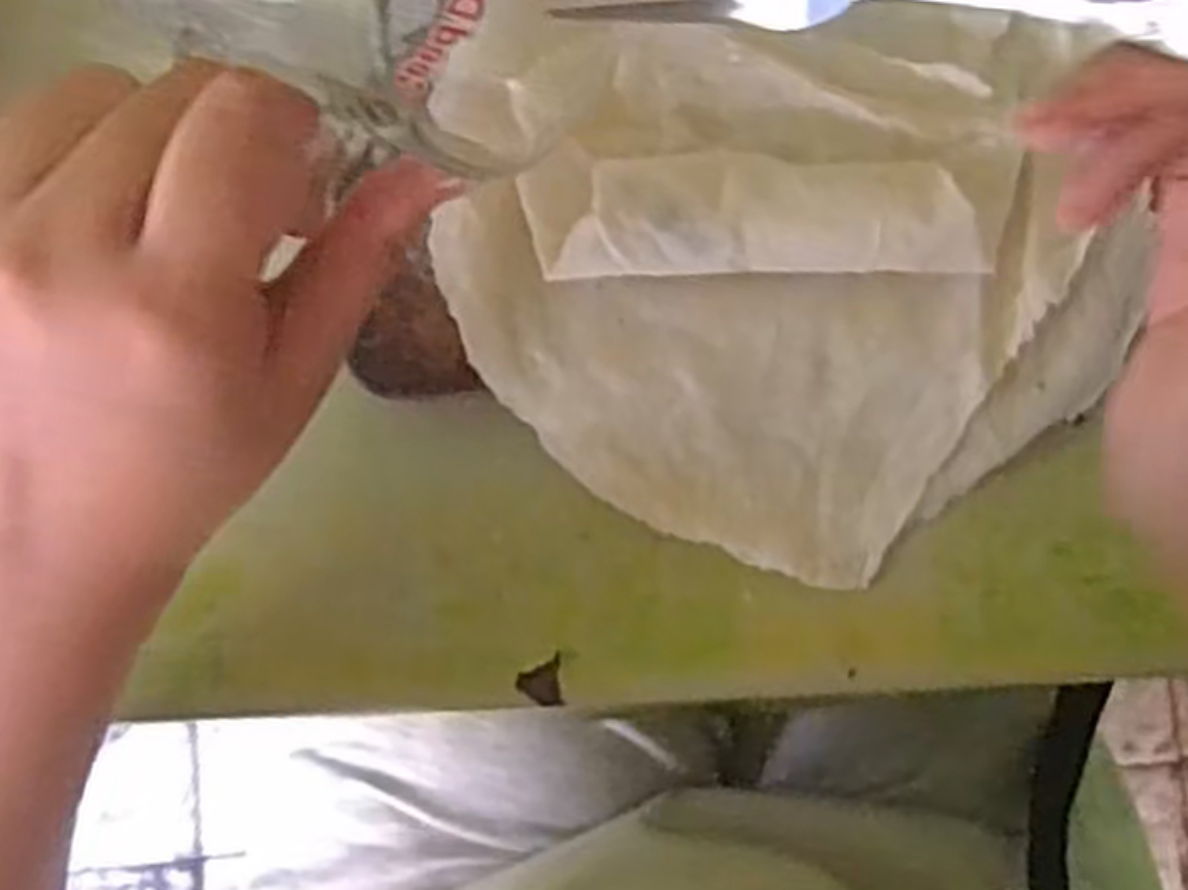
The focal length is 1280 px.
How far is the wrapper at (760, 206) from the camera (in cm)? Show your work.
Edge pixels: (524, 221), (1007, 212)
Physical size ≈ 12.7 cm
Size in pixels = √((1007 - 524)² + (221 - 212)²) = 483 px
Distance from the camera = focal length × physical size / size in pixels = 1280 × 12.7 / 483 = 33.7 cm
